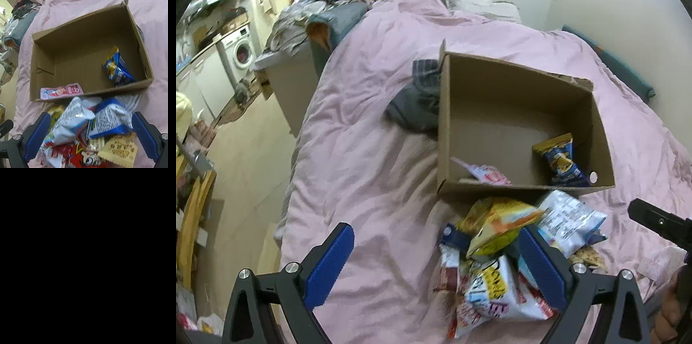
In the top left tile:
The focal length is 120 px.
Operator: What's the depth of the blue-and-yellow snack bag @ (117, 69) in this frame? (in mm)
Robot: Its depth is about 235 mm.
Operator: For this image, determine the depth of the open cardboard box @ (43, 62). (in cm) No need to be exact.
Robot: Maybe 33 cm.
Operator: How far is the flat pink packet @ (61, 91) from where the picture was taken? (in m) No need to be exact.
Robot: Depth: 0.28 m.
